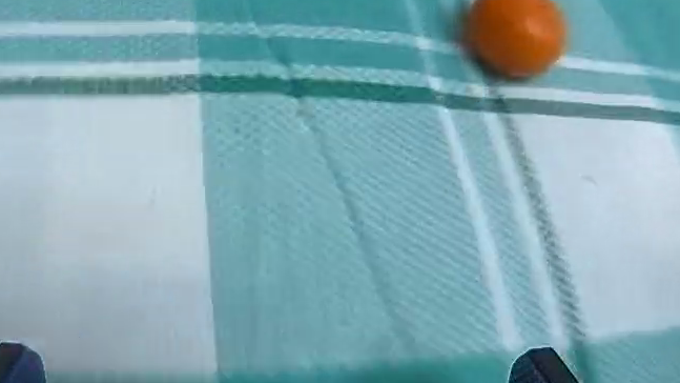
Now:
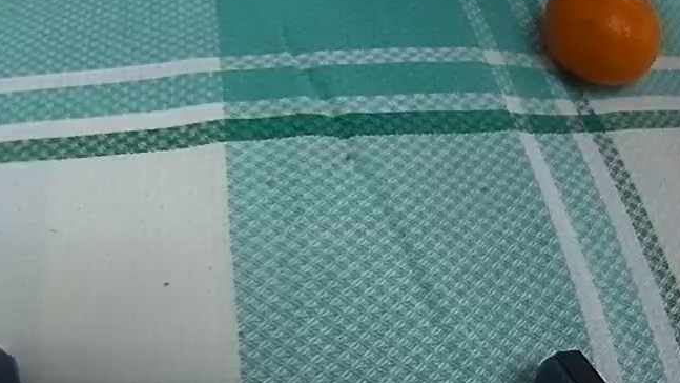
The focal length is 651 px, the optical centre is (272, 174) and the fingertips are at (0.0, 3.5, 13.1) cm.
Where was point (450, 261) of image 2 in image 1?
[380, 204]
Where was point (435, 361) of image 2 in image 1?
[366, 281]
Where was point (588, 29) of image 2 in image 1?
[506, 28]
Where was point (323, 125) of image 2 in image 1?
[280, 86]
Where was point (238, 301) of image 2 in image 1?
[208, 219]
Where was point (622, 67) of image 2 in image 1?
[531, 63]
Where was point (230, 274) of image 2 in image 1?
[202, 199]
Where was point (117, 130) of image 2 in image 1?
[109, 76]
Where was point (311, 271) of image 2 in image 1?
[267, 201]
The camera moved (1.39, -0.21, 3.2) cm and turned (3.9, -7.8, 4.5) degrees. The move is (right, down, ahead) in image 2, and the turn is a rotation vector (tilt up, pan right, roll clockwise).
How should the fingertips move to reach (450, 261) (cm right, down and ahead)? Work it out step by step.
In image 1: (380, 204)
Lens distortion: too large to triangulate
Estimated depth ~ 12.8 cm
Right of the camera = (x - centre x) * depth / focal length = (450 - 272) * 12.8 / 651 = 3.5 cm
Down from the camera = (y - centre y) * depth / focal length = (261 - 174) * 12.8 / 651 = 1.7 cm
Offset = (right, down, depth) - fingertips = (3.5, 1.7, 12.8) - (0.0, 3.5, 13.1) = (3.5, -1.8, -0.3) cm
Is that point where the fingertips would close? maybe
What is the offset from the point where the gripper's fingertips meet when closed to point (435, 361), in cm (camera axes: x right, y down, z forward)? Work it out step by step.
In image 1: (366, 281)
Lens distortion: too large to triangulate
Estimated depth ~ 11.5 cm
Right of the camera ~ 3.0 cm
Down from the camera ~ 3.5 cm
Offset = (right, down, depth) - fingertips = (3.0, 3.5, 11.5) - (0.0, 3.5, 13.1) = (3.0, 0.0, -1.6) cm
Is that point where the fingertips would close? maybe
